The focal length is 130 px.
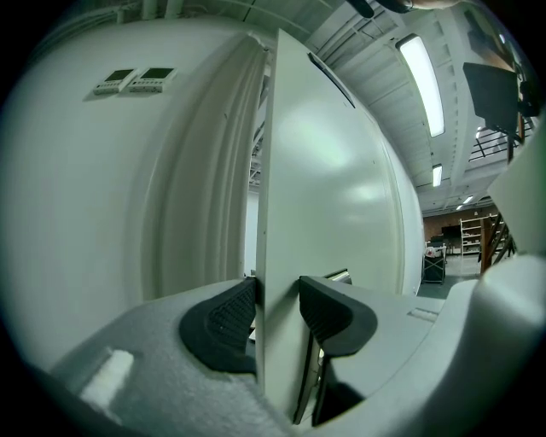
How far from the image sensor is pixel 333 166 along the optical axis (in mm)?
158

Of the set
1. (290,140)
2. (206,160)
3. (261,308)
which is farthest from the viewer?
(206,160)

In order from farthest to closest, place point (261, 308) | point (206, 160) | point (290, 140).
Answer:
point (206, 160)
point (290, 140)
point (261, 308)

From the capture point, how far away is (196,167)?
0.161 meters

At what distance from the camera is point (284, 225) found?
117mm

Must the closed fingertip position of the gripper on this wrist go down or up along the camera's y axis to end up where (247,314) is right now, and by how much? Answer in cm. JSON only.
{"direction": "down", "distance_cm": 3.2}

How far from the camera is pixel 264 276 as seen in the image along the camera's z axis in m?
0.104

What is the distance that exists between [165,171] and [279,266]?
7.42 inches

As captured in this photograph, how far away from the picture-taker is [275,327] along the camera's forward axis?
0.101 meters

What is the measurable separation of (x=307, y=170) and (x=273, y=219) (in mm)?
70

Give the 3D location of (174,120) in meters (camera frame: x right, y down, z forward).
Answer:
(-0.159, -0.153, 0.148)

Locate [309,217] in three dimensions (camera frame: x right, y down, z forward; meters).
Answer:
(0.037, 0.002, 0.129)

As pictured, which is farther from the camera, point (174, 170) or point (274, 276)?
point (174, 170)

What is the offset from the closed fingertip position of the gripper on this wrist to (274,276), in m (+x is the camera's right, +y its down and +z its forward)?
(-0.007, 0.000, -0.003)

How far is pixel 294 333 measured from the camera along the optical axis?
10.7cm

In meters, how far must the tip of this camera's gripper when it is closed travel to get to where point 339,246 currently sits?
0.082

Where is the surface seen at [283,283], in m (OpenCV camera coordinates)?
(0.010, 0.062, 0.109)

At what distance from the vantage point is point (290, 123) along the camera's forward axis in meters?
0.135

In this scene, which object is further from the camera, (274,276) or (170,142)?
(170,142)

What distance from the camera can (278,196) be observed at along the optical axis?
0.387 feet

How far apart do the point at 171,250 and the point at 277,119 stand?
204mm

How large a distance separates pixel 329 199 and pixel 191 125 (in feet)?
0.771

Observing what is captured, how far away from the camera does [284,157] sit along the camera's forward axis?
0.125m

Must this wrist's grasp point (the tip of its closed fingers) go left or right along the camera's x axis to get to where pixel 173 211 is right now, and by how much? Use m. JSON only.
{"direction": "left", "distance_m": 0.136}

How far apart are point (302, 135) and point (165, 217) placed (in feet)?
0.658

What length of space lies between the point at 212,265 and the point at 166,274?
0.060 metres

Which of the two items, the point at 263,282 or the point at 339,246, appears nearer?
the point at 263,282
